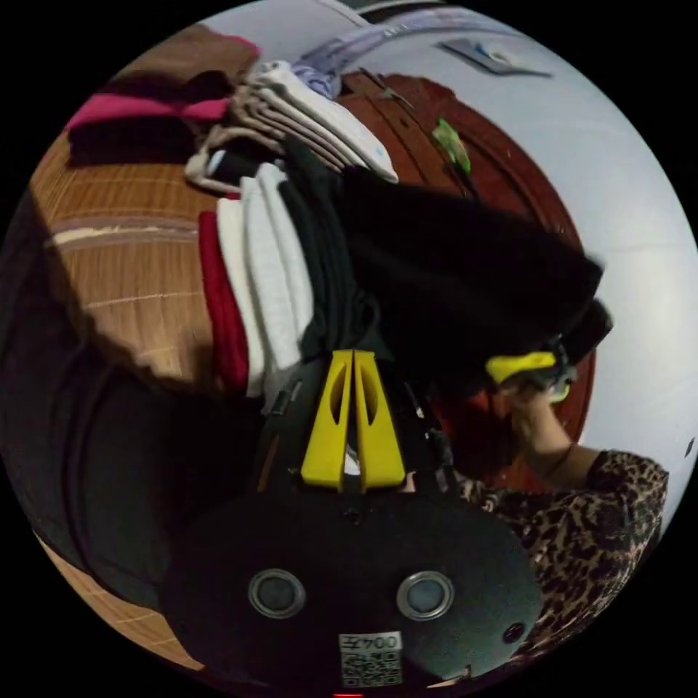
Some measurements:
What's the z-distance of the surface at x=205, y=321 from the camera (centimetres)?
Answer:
22.0
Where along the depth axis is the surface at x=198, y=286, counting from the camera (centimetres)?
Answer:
21.3
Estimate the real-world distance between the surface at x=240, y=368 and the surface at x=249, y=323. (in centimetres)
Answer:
5.5
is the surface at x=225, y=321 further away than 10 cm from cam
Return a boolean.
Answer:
True
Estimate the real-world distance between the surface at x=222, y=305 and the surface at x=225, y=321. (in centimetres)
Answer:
2.3
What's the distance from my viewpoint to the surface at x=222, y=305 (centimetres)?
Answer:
21.9
